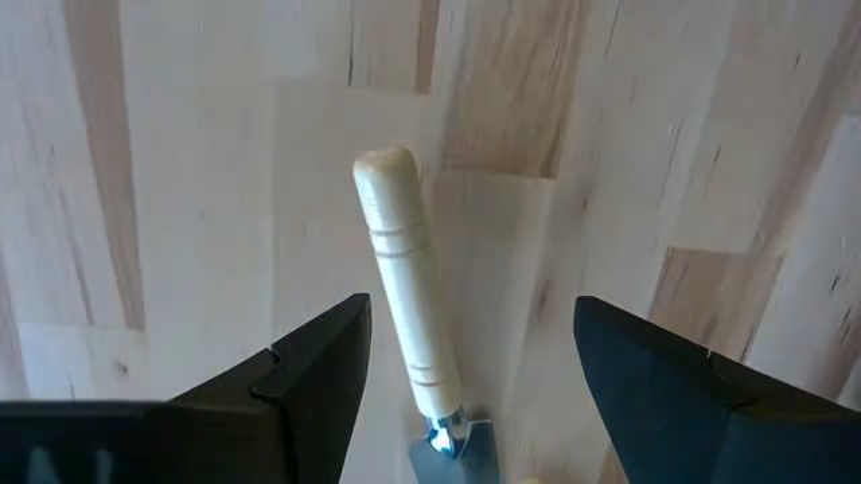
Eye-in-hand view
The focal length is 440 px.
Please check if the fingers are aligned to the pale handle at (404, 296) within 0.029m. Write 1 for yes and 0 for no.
1
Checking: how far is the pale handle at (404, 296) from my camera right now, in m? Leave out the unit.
0.125
